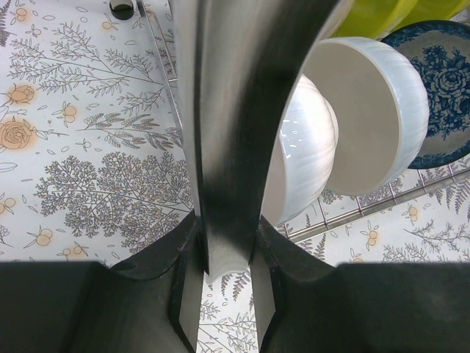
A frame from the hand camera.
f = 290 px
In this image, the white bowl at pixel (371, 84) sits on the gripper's right.
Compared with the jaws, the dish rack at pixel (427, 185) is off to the right.
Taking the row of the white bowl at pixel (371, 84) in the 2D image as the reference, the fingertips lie below it.
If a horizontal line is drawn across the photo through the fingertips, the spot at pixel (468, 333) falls below it.
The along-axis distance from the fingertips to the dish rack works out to 5 inches.
